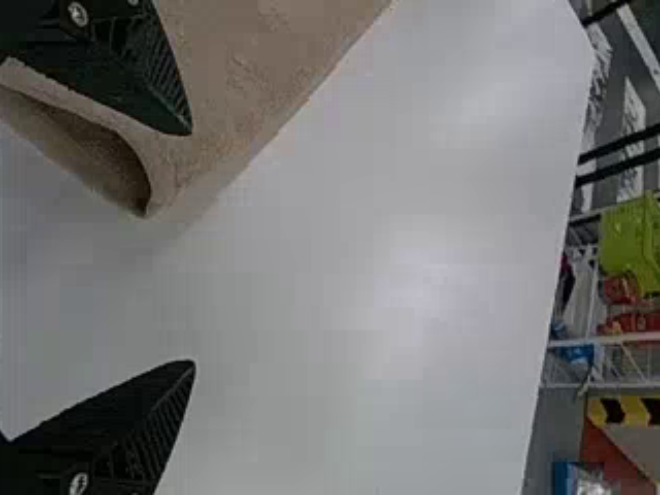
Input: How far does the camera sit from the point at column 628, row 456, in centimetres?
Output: 215.9 cm
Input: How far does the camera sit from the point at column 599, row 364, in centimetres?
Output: 147.7 cm
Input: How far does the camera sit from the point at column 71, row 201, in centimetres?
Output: 25.1 cm
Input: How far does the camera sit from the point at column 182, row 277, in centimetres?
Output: 27.5 cm
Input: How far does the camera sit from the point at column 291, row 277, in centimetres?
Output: 31.9 cm
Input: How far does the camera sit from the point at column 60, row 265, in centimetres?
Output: 24.1 cm
